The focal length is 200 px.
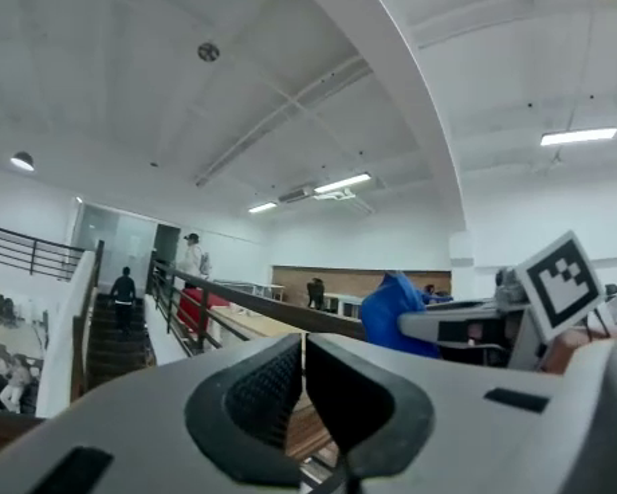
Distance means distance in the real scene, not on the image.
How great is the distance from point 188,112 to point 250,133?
1.230 m

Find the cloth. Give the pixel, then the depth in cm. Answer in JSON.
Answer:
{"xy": [393, 310], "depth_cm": 22.6}

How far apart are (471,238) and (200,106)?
523.6cm

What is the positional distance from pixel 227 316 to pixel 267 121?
2883mm

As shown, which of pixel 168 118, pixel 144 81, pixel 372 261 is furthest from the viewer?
pixel 372 261

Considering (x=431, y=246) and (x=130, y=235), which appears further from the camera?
(x=130, y=235)

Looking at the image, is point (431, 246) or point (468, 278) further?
point (431, 246)

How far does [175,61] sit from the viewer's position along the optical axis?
1.761 m

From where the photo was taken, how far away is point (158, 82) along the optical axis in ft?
6.755

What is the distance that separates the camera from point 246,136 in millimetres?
3093

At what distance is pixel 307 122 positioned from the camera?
2866 mm

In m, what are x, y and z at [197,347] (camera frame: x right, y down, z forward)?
(-0.921, 0.857, 1.492)

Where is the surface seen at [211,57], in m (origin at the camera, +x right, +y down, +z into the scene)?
(-0.834, -1.632, 1.212)

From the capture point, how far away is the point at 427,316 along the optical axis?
191mm

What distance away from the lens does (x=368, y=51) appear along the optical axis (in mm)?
725

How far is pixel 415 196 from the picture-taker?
407.4 cm

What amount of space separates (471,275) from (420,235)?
128.7 centimetres

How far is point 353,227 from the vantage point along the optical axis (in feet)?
16.494
